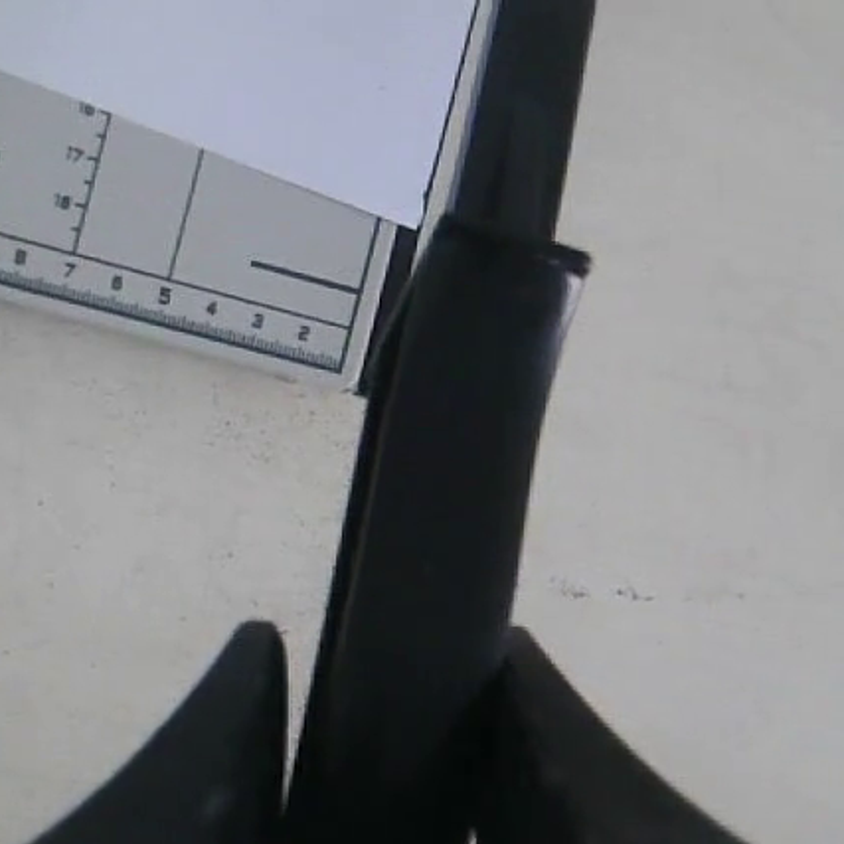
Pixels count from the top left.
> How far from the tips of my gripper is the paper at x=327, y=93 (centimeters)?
14
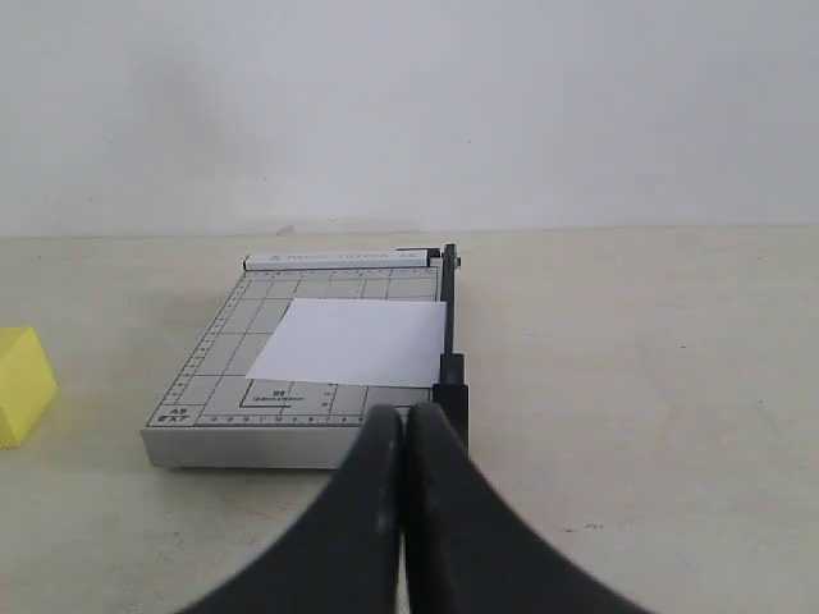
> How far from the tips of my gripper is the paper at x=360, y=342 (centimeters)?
33
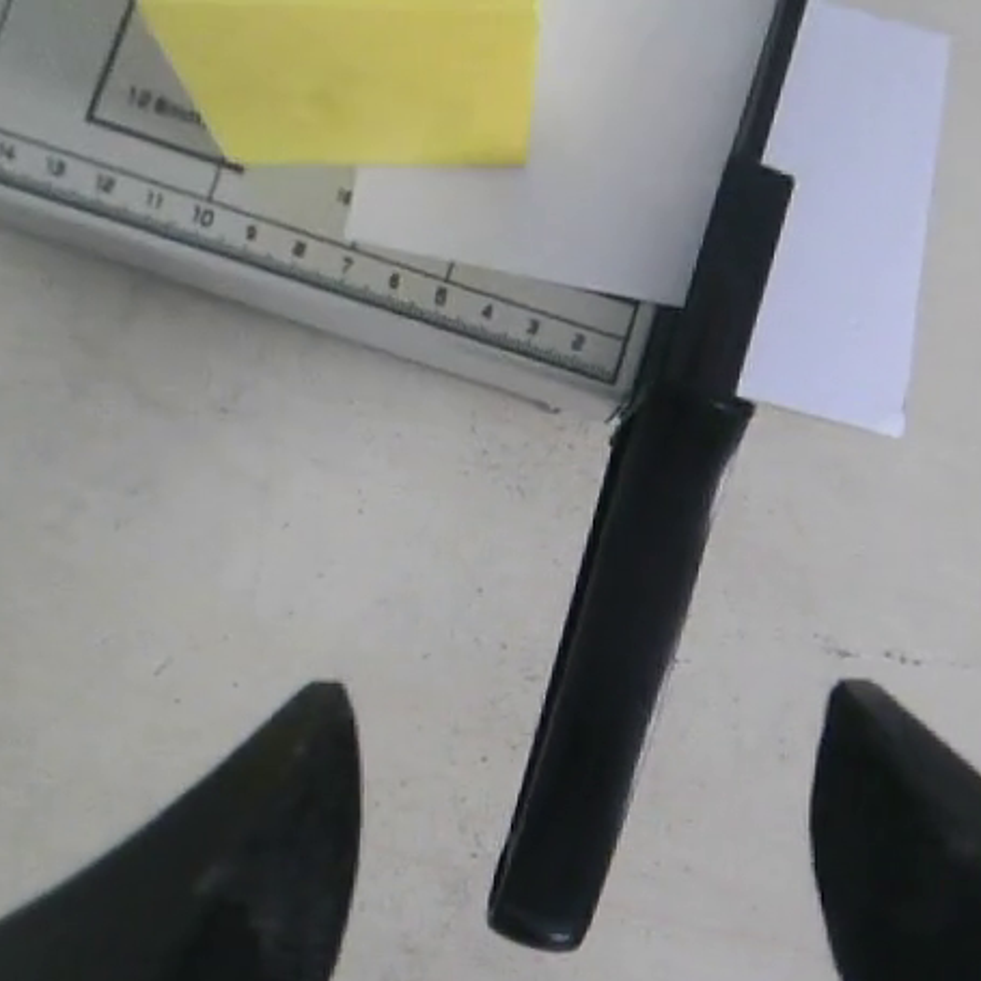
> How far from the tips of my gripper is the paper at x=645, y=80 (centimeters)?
16
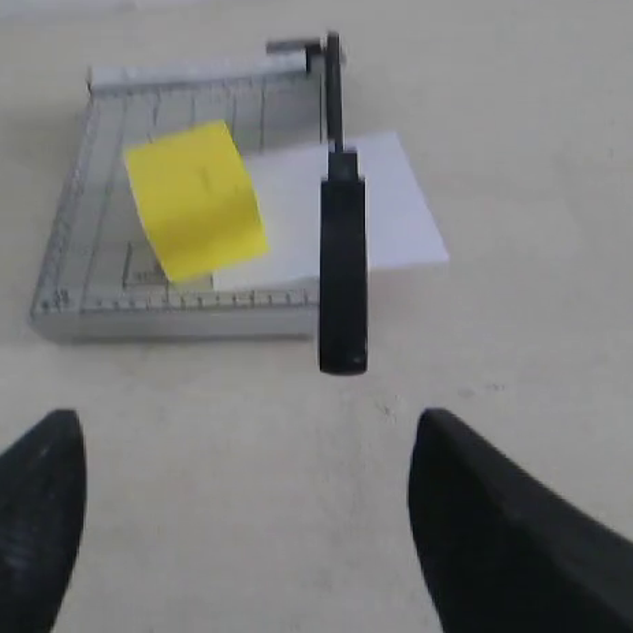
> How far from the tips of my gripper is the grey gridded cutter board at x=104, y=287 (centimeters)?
29
